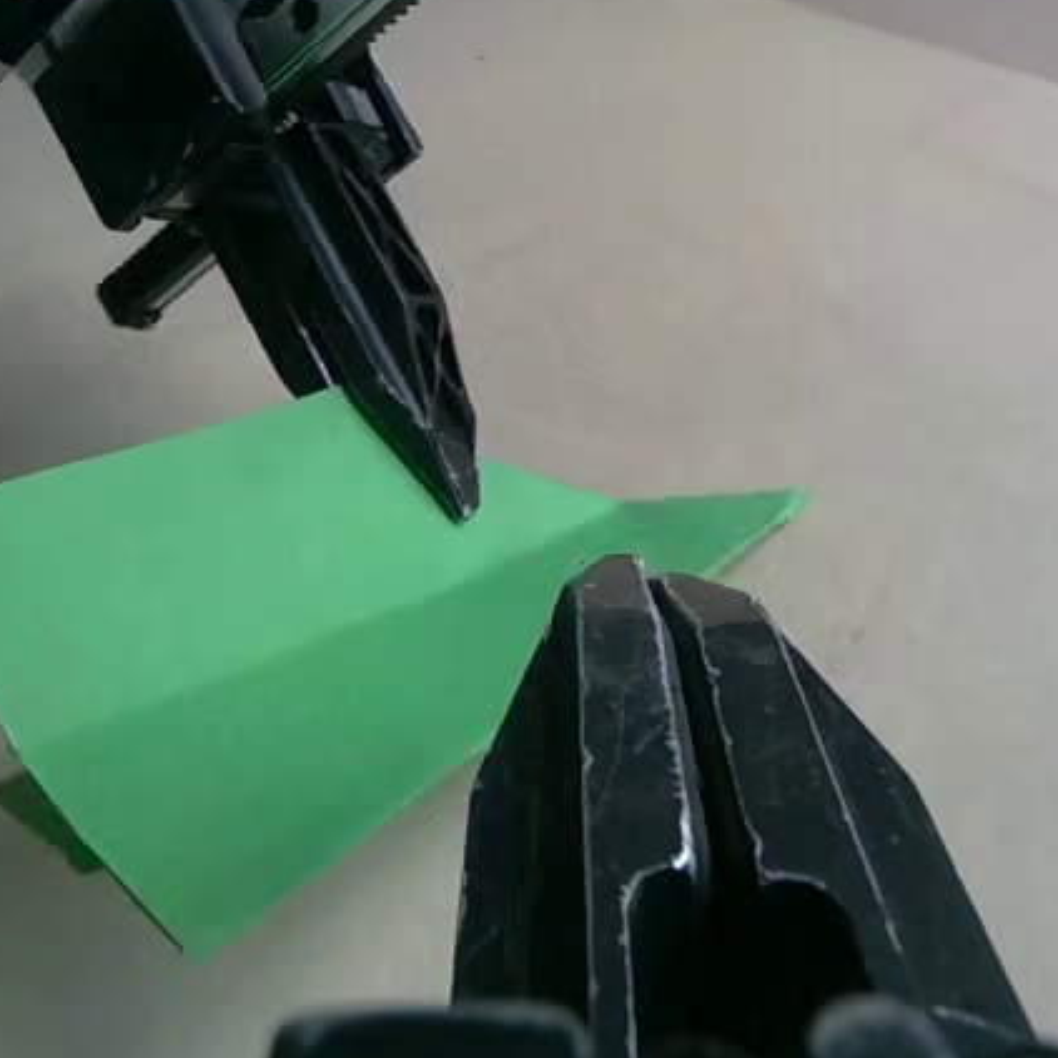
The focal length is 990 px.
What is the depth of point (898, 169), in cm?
27.7
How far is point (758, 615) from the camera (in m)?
0.080
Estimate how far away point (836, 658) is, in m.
0.175
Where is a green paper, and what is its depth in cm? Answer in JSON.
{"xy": [236, 640], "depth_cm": 14.5}
